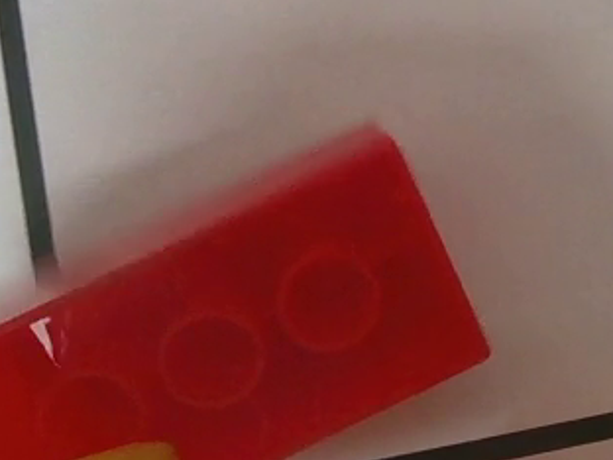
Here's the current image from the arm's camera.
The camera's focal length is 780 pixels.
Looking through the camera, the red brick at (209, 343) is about 100 mm away.
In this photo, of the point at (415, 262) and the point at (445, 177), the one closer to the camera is the point at (415, 262).
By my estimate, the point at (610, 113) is 119 mm from the camera.
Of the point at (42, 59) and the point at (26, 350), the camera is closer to the point at (26, 350).
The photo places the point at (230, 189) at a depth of 124 mm.
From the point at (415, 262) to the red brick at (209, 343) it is 28 mm.
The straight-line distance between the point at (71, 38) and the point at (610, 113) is 87 mm.
